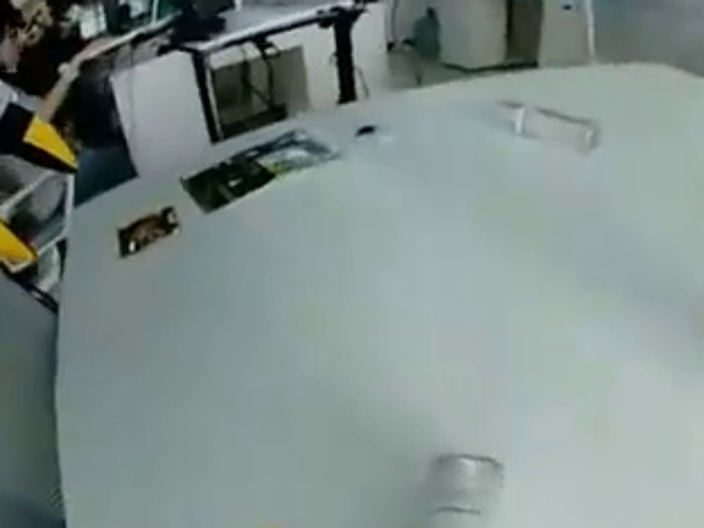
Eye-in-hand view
The white table at x=393, y=328 is at a depth of 26.8 centimeters.
The depth of the point at x=362, y=165 minus the depth of the point at x=113, y=368 comes out to 17.8 centimeters.
Of the two, the point at x=328, y=341 and the point at x=256, y=201, the one nearest the camera is the point at x=328, y=341.
As for the point at x=601, y=495 and the point at x=614, y=62, the farther away is the point at x=614, y=62.
Looking through the camera, the point at x=414, y=353 is about 25.1 centimeters away.
The Euclidean distance from the point at x=113, y=368 to the white table at x=393, y=328 measures 18.4 centimeters.
